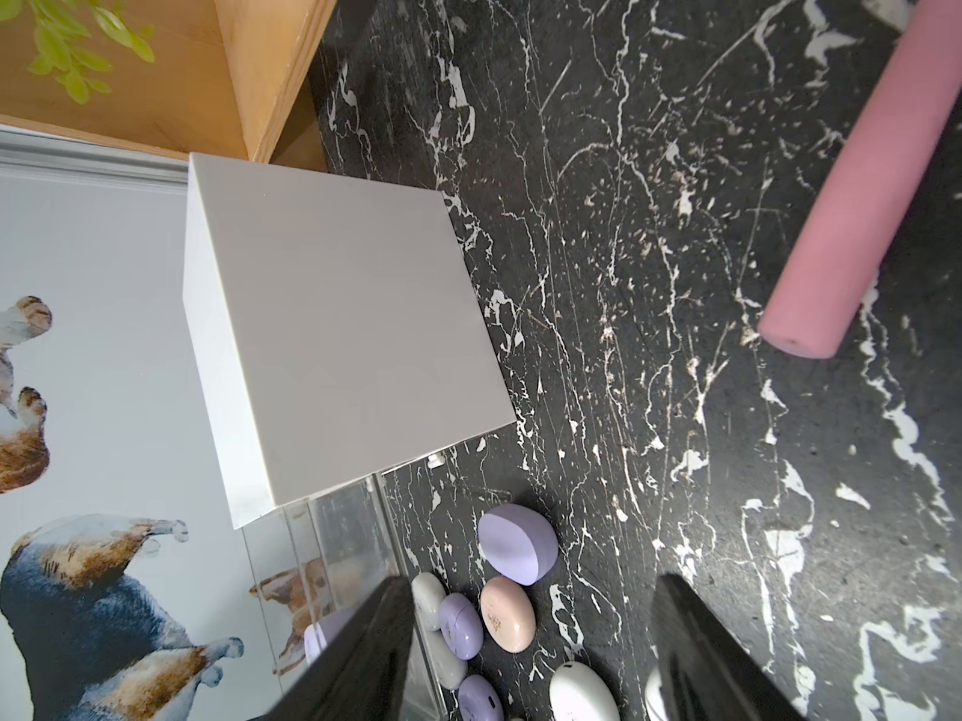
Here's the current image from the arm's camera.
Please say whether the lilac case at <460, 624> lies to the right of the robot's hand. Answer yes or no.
No
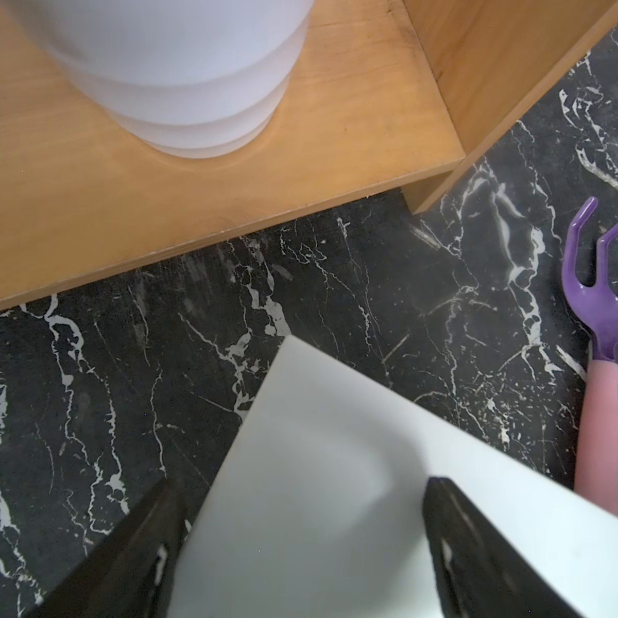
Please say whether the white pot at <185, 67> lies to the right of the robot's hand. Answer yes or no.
No
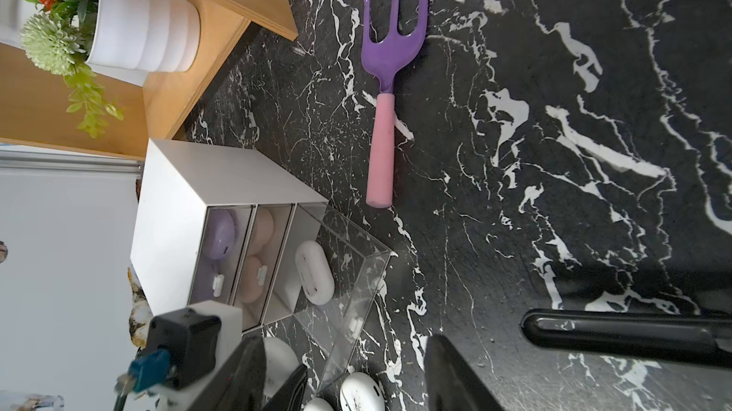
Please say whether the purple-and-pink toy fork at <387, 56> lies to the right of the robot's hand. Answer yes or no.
Yes
